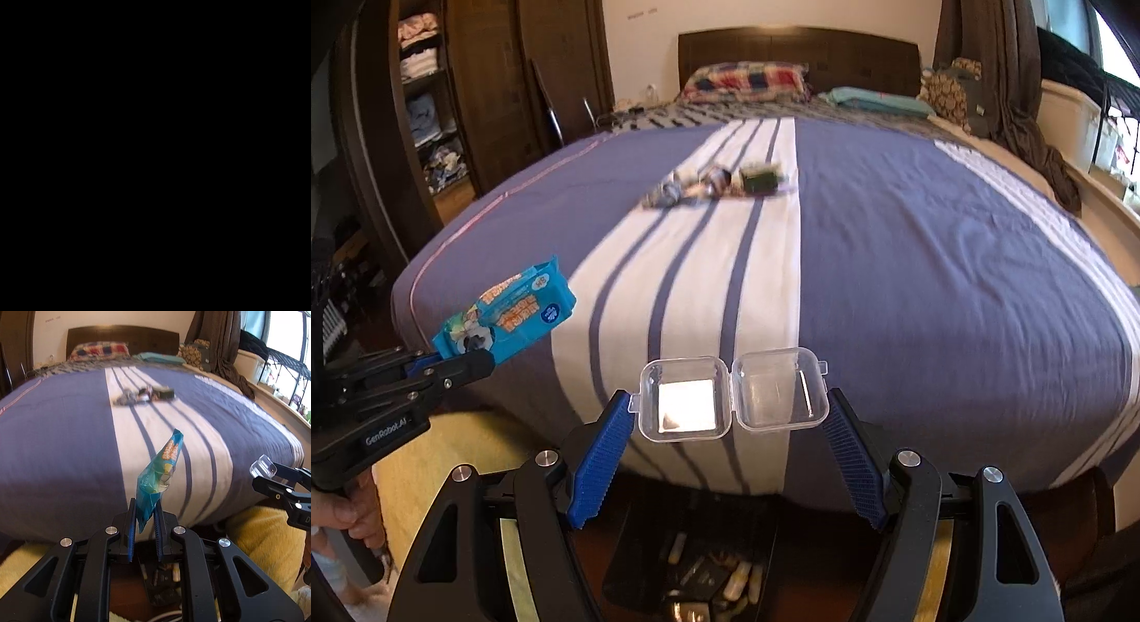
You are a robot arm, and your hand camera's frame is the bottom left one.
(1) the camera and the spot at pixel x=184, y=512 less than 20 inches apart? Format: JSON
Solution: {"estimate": true}
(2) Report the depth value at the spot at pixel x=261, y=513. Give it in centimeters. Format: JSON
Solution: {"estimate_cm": 43}
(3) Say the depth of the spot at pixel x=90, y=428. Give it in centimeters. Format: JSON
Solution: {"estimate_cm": 23}
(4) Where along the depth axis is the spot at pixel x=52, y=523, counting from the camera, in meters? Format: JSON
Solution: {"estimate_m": 0.19}
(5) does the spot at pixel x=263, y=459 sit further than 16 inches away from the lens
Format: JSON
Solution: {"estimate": false}
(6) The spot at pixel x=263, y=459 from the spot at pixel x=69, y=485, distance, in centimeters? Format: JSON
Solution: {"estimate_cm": 28}
